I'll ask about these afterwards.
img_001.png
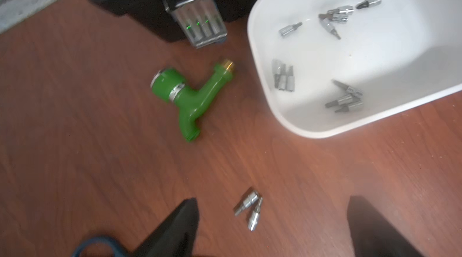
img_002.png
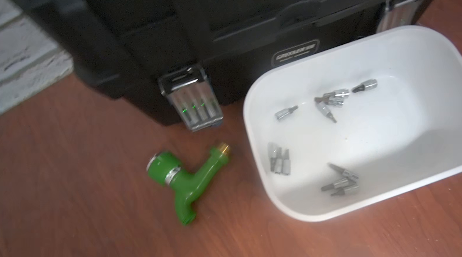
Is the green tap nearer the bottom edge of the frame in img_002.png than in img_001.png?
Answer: yes
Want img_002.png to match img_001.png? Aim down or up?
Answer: down
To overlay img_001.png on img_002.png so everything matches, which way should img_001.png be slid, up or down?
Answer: down
